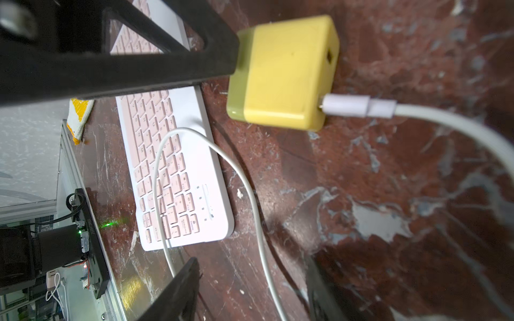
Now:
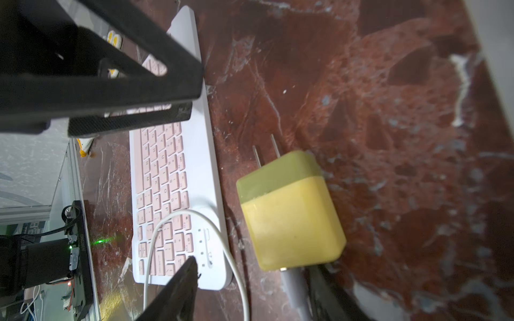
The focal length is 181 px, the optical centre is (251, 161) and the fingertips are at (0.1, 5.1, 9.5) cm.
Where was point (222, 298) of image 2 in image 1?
[227, 247]
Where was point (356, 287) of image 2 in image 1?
[354, 207]
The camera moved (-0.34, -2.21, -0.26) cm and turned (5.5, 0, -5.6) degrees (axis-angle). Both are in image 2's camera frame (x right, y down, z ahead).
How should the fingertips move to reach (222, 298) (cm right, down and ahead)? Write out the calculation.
In image 1: (227, 247)
Lens distortion: small, but non-square pixels can throw off triangulation
Estimated depth: about 13.2 cm
Right of the camera: about -2.1 cm
Down from the camera: about 9.3 cm
Offset = (right, down, depth) - fingertips = (-2.1, 9.3, 13.2) - (0.1, 5.1, 9.5) = (-2.2, 4.2, 3.7) cm
If I closed now, would that point be between the fingertips? no
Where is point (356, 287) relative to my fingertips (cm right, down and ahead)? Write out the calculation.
In image 1: (354, 207)
Lens distortion: small, but non-square pixels can throw off triangulation
Estimated depth: about 8.5 cm
Right of the camera: about 5.0 cm
Down from the camera: about 5.5 cm
Offset = (right, down, depth) - fingertips = (5.0, 5.5, 8.5) - (0.1, 5.1, 9.5) = (4.9, 0.4, -1.0) cm
If I closed now, would that point be between the fingertips? maybe
